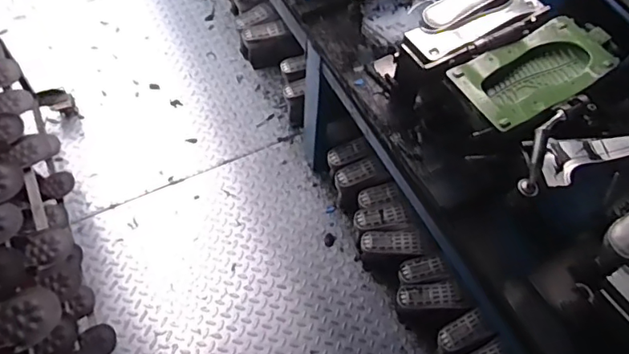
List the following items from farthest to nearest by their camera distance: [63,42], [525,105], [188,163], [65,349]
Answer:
[63,42]
[188,163]
[65,349]
[525,105]

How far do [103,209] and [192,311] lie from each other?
0.45 metres

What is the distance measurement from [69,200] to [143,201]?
217 mm

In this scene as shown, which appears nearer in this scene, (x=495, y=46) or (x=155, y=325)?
(x=495, y=46)

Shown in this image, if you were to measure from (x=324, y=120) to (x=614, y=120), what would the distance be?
795mm

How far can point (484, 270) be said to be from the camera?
1.02 m

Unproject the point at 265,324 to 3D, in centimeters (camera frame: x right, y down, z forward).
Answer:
(-13.7, 43.5, 159.6)

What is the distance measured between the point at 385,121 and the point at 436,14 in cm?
25.8

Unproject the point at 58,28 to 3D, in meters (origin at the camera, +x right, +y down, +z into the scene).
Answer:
(-0.995, -0.586, 2.141)

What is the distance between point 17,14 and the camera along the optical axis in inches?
84.91

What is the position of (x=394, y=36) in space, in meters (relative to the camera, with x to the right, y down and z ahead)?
(0.202, -0.353, 1.284)

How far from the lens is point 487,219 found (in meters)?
1.02

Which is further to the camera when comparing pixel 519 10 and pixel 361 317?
pixel 361 317

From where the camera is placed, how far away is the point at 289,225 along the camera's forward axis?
5.775 ft

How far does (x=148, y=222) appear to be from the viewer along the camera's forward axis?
5.758ft

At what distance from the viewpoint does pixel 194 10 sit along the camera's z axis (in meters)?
2.25

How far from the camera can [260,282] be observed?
65.33 inches

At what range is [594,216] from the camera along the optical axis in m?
1.07

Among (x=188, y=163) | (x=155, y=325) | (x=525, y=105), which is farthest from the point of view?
(x=188, y=163)

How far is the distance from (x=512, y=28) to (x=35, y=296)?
1.03 m

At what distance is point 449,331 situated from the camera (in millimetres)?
1449

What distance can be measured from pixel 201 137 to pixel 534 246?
4.098 feet

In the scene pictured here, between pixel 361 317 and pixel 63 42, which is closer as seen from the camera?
pixel 361 317
